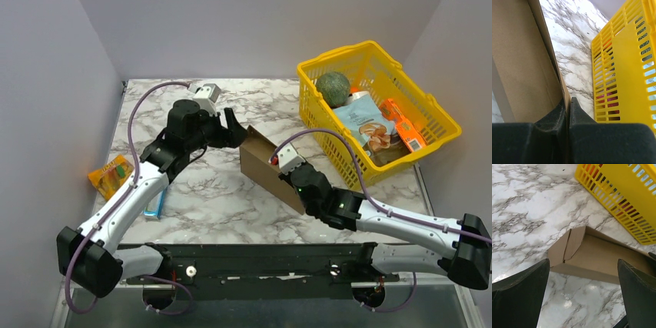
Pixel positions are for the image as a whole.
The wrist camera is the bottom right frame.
Please say if the box @ (x=598, y=259) is on the left or right of the tool. Tell me briefly.
Answer: Looks like right.
Please report the distance between the lens and the box @ (x=598, y=259). (in centimetres) Round it. Tell me briefly.
Answer: It's about 24 cm away.
